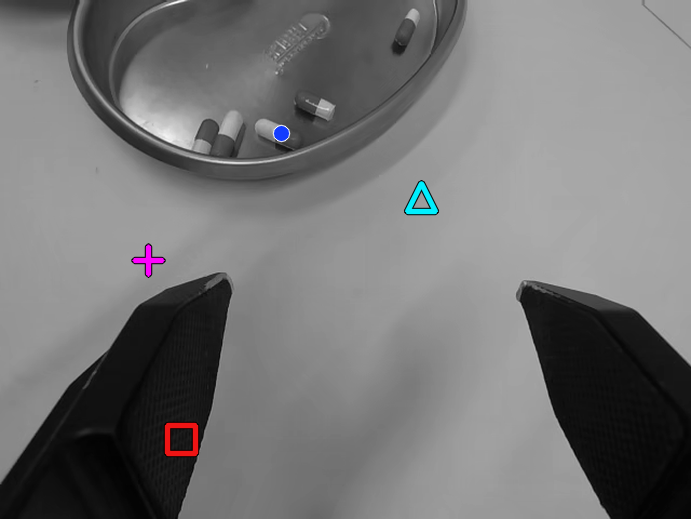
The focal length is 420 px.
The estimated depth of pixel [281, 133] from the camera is 175 mm.
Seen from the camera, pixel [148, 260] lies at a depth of 155 mm.
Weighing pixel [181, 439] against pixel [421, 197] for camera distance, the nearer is pixel [181, 439].
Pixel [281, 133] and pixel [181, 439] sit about 133 mm from each other.
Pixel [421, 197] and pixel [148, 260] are 113 mm apart.
